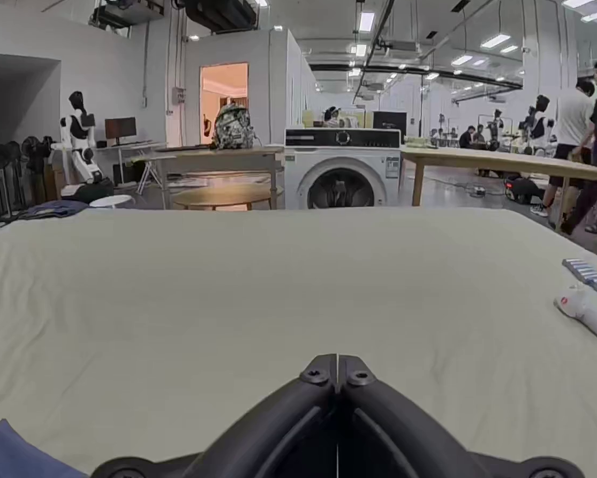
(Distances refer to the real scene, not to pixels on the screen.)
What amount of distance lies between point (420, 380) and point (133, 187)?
18.666 feet

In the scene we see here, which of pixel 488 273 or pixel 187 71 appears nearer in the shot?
pixel 488 273

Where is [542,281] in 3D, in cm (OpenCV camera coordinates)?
(48.2, 9.3, 47.2)

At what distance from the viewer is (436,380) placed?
30.4 centimetres

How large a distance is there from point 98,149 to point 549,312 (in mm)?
6055

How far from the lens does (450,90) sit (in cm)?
691.6

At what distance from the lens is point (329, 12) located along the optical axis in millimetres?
7226

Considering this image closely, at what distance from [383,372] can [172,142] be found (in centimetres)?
661.5

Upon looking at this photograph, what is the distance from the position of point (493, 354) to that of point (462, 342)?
0.047 metres

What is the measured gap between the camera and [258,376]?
13.17 inches

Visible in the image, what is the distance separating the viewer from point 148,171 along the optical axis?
4458mm

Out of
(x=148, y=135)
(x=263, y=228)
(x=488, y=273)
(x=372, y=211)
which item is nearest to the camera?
(x=488, y=273)

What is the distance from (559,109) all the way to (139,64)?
7.198 metres

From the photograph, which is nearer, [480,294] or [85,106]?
[480,294]

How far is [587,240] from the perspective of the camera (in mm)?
2029

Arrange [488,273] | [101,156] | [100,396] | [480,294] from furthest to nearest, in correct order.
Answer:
[101,156] > [488,273] > [480,294] > [100,396]

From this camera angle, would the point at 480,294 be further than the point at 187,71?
No

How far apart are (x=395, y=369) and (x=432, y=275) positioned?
0.271 meters

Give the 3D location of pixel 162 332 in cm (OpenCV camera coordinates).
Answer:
(-20.2, 13.7, 41.0)

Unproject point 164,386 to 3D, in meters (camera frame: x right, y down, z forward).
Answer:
(-0.160, 0.172, 0.312)

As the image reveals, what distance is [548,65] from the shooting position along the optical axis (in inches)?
160.64

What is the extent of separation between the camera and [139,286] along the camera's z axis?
535mm

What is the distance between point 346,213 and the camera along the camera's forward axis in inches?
38.86
